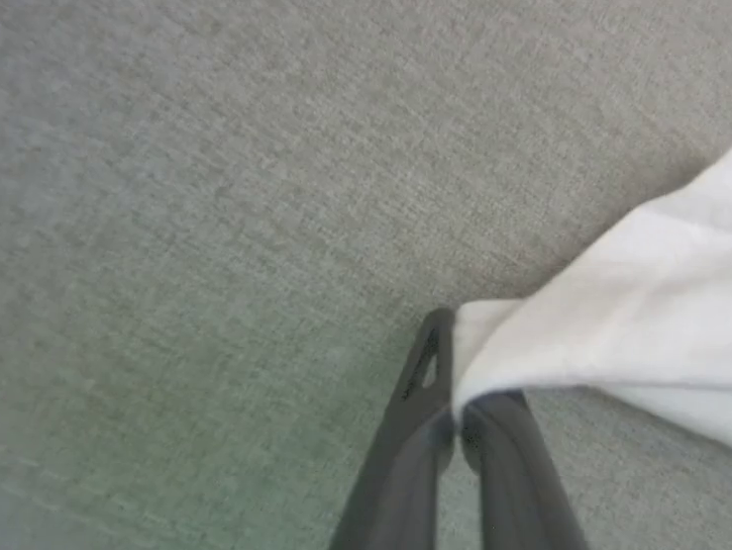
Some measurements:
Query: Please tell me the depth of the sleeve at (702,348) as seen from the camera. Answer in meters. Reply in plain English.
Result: Measured from the camera, the sleeve at (702,348) is 0.103 meters away.
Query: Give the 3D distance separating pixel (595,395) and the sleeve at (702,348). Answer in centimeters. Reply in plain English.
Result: The Euclidean distance from pixel (595,395) to the sleeve at (702,348) measures 2.7 centimeters.
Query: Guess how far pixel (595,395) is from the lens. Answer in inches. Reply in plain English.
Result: From the viewpoint of this photo, pixel (595,395) is 4.5 inches away.
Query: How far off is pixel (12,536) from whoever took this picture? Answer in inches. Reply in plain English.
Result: Pixel (12,536) lies at roughly 3.7 inches from the camera.
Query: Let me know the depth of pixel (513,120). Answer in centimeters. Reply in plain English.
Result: The camera sees pixel (513,120) at a depth of 11.7 centimeters.
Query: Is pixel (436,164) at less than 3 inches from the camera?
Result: nope
